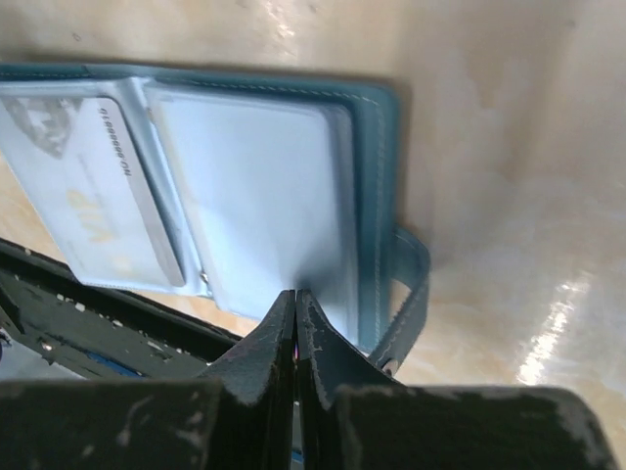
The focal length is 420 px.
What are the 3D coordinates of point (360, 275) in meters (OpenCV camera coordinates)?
(0.015, 0.013, 0.134)

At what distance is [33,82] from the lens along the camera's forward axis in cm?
13.4

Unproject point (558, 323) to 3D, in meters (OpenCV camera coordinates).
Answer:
(0.070, 0.025, 0.120)

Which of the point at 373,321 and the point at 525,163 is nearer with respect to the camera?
the point at 525,163

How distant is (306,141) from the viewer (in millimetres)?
107

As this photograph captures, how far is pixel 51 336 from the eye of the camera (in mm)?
332

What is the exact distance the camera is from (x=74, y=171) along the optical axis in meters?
0.152

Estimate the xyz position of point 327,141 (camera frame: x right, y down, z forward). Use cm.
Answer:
(0.4, -2.3, 10.5)

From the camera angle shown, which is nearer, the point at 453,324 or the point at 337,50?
the point at 337,50

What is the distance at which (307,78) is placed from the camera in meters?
0.108

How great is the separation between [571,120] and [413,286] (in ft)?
0.191

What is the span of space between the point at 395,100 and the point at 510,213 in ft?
0.132

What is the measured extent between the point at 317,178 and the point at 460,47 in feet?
0.149

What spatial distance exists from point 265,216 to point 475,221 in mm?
61

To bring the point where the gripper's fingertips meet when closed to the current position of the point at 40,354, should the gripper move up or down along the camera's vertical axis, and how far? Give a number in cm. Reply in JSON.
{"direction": "down", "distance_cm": 8.7}

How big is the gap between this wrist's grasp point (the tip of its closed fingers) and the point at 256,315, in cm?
2.8

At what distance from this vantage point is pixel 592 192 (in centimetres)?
9.5

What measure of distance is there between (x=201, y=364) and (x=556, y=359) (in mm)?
187

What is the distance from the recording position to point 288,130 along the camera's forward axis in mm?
108

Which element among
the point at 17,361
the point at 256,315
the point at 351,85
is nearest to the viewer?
the point at 351,85

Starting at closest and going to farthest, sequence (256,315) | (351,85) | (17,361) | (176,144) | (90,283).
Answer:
(351,85) → (176,144) → (256,315) → (90,283) → (17,361)

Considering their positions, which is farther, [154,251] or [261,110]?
[154,251]

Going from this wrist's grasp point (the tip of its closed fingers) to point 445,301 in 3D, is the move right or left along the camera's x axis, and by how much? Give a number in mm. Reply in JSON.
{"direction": "right", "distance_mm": 47}

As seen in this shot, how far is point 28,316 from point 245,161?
314 mm

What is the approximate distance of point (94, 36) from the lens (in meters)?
0.130

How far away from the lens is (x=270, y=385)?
2.74 inches

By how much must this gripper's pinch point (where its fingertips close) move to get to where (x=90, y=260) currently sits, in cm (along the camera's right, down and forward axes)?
(-9.3, -1.0, 3.6)
